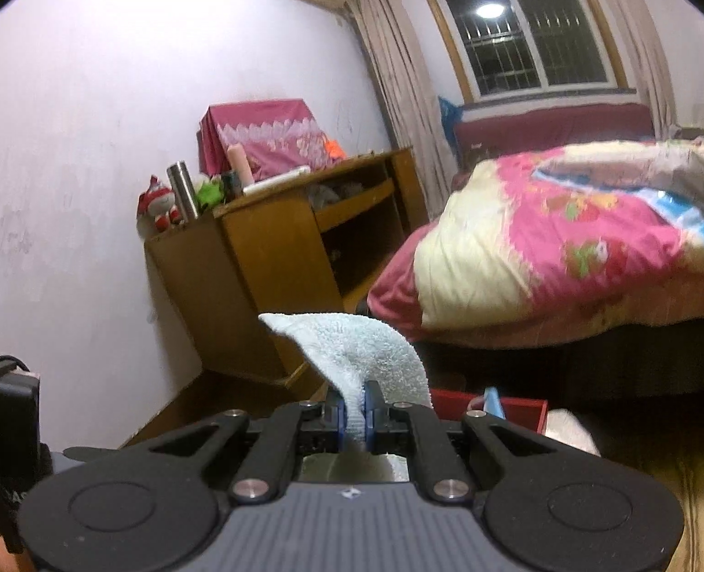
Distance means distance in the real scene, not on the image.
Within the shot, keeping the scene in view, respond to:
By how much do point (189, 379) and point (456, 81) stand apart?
291.9 cm

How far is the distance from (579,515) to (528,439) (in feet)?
0.103

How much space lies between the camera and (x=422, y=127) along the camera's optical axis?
8.277 feet

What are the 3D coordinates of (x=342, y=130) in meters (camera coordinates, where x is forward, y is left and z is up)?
(2.152, 0.062, 1.060)

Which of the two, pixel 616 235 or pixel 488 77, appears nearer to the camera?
pixel 616 235

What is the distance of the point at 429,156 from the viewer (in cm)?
259.6

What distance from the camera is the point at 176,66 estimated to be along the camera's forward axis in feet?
3.572

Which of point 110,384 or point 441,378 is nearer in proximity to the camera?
point 441,378

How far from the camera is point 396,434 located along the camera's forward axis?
9.0 centimetres

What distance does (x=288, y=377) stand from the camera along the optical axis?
0.944m

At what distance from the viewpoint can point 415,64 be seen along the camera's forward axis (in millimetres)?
2347

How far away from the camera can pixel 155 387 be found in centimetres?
100.0

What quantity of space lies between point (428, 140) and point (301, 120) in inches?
52.71

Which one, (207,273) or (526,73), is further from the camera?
(526,73)

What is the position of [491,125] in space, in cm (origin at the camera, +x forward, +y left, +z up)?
(233.0, -109.6, 129.2)

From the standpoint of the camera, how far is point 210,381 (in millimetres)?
1186

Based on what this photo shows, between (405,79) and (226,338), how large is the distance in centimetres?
248.5

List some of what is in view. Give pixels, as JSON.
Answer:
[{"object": "barred window", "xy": [537, 46]}]
